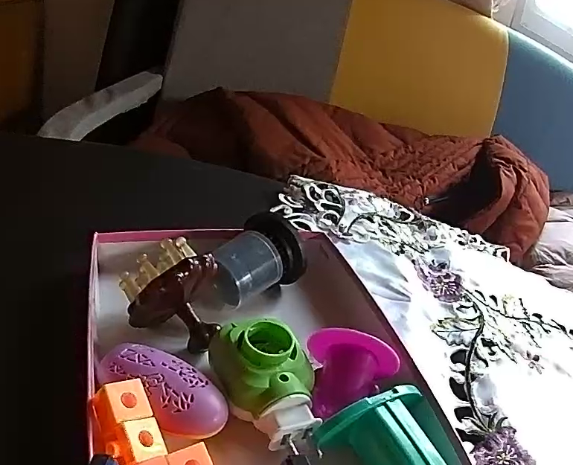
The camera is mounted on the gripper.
**How far does pixel (526,128) lie from the point of view of this shot, in mm? Roughly is fine.**
977mm

**is pixel (338,122) more distant from the lens than pixel (492,226)
Write 1 for yes and 0 for no.**
1

**Please give distance of pixel (526,128) from pixel (338,122). (in mm) Roughly is fine.**
484mm

**Need to know how much deeper pixel (340,244) is than pixel (327,274). (in mm) Roughly is fine.**
79mm

**Is pixel (452,303) nearer than 200mm to the camera or not? Write 1 for yes and 0 for no.**
0

**How far into the scene is pixel (309,199), counting from the camera, in mm? Roughly is fine.**
483mm

